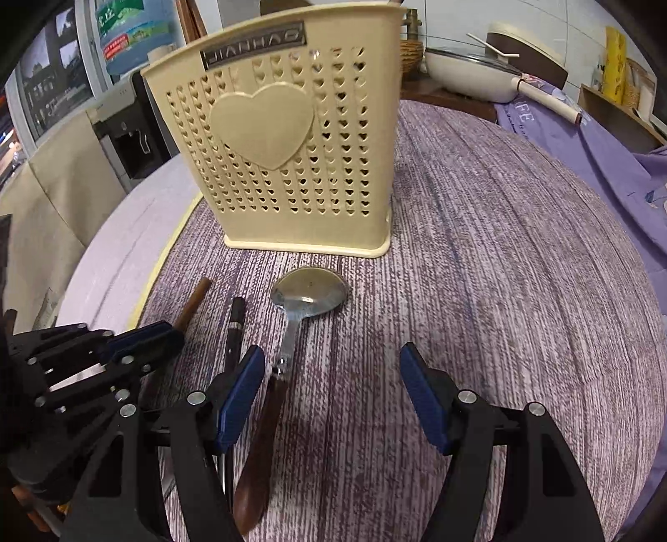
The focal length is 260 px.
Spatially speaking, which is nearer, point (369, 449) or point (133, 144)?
point (369, 449)

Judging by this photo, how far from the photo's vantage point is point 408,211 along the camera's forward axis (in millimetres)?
204

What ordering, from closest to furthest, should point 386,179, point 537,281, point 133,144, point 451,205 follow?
point 386,179 → point 537,281 → point 451,205 → point 133,144

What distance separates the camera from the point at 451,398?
0.236ft

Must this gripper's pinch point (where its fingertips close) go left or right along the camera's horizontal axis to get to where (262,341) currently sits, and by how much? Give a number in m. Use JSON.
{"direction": "left", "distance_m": 0.044}

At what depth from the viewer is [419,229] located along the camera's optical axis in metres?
0.190

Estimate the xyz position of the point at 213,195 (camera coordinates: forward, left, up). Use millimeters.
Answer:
(157, 83, 59)

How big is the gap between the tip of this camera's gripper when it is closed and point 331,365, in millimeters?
12

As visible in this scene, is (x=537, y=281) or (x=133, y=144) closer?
(x=537, y=281)

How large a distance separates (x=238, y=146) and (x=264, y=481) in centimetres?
17.6

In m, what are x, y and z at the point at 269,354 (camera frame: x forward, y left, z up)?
(0.143, 0.038, -0.043)

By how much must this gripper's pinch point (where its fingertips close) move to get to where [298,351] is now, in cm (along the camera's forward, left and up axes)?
(1.3, 2.1, -0.4)

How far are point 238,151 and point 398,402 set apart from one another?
160mm

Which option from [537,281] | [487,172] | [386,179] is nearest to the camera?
[386,179]

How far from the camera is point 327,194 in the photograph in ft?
0.457

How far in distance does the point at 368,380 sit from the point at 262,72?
0.527 ft

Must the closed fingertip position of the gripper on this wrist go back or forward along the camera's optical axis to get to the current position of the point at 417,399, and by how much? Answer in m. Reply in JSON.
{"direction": "back", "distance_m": 0.044}

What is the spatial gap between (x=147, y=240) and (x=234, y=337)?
7.12 inches

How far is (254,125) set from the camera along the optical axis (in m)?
0.106

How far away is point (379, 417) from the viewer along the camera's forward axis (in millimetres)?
116

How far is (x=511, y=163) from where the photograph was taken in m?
0.251

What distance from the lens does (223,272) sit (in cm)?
18.4

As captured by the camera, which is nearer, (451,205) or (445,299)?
(445,299)

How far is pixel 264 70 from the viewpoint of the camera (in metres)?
0.081

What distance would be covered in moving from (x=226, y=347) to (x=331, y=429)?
7.9 cm

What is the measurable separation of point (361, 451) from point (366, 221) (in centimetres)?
12.9

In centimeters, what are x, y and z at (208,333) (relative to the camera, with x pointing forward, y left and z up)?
(15.4, 8.3, -3.5)
